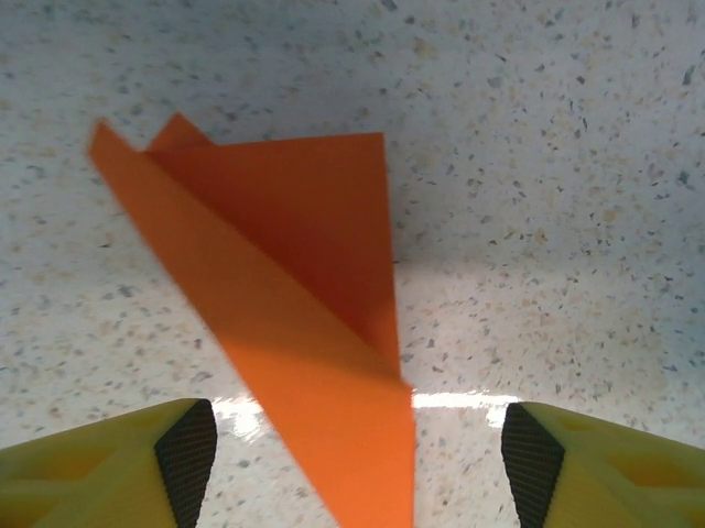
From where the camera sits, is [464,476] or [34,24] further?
[464,476]

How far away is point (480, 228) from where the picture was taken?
0.143 m

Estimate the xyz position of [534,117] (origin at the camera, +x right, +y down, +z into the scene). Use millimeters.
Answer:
(59, -47, 137)

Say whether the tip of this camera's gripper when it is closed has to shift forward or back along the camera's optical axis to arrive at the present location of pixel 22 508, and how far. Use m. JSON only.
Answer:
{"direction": "back", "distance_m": 0.035}

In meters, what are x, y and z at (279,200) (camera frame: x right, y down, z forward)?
(-0.023, -0.020, 0.134)

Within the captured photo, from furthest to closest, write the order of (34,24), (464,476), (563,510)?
(464,476)
(34,24)
(563,510)

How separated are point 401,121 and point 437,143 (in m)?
0.014

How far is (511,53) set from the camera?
0.436ft

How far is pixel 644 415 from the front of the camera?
0.520ft

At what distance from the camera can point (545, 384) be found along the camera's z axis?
15.5cm

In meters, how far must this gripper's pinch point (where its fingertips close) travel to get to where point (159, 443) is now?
0.040

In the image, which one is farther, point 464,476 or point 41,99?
point 464,476

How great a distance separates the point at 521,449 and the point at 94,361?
0.137 metres

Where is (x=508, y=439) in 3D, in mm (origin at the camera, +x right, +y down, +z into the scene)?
(33, 38, 91)

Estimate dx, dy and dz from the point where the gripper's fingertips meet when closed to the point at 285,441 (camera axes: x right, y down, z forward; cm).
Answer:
(-2.4, 2.6, 5.2)

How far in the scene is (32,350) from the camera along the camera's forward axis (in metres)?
0.145

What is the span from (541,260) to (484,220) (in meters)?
0.025

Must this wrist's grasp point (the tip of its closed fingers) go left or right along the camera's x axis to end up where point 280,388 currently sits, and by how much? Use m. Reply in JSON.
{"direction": "left", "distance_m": 0.025}

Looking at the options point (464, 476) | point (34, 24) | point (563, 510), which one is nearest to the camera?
point (563, 510)

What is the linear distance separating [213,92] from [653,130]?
0.467 feet

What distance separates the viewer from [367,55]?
0.431 feet

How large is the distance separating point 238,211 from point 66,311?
0.227ft

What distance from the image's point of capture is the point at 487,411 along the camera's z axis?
156mm

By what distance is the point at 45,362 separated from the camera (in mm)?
146

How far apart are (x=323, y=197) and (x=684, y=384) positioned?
149 mm

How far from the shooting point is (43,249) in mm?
138

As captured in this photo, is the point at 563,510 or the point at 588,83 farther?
the point at 588,83
